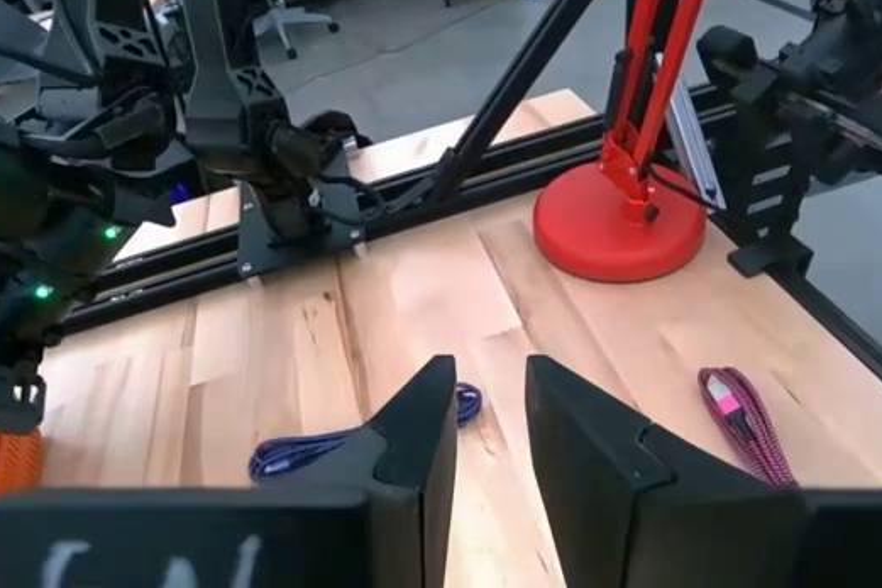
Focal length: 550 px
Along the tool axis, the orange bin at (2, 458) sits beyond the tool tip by 0.21m.
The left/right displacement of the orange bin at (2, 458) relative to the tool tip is 0.31m left.
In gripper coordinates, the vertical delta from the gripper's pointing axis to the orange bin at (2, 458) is 0.18m down.
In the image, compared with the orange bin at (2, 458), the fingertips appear higher.
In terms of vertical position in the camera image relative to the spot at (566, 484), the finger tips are further up.
